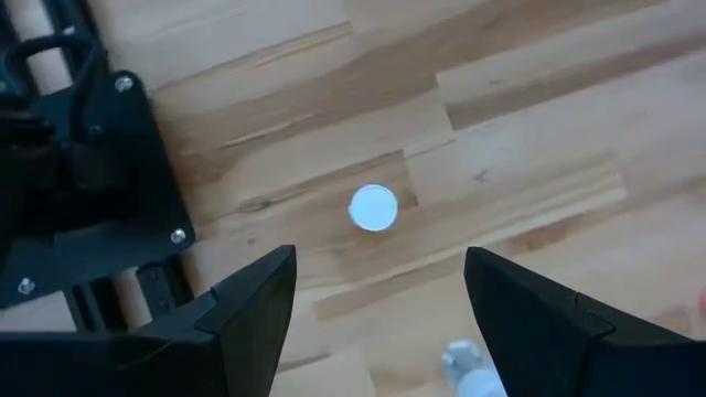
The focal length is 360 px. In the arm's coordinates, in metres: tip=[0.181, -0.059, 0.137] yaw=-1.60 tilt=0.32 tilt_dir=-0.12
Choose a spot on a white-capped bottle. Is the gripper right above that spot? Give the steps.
White-capped bottle: pixel (373, 207)
Going straight down, the gripper lands at: (369, 230)
Offset right in the picture ≈ 0.003 m
Offset up in the picture ≈ 0.013 m
Picture right, in the arm's axes = (cos(yaw), sin(yaw)) = (cos(-1.60), sin(-1.60)) = (-0.029, -1.000)
Picture up, in the arm's axes = (-sin(yaw), cos(yaw)) = (1.000, -0.029)
Move = offset right × picture right + offset up × picture up = 0.003 × (-0.029, -1.000) + 0.013 × (1.000, -0.029) = (0.013, -0.003) m
Goal = tip + move = (0.181, -0.059) + (0.013, -0.003) = (0.194, -0.062) m
Length of the move = √(0.013² + (-0.003)²) = 0.013 m
Lined up (within 0.02 m)? 0.013 < 0.02, so yes
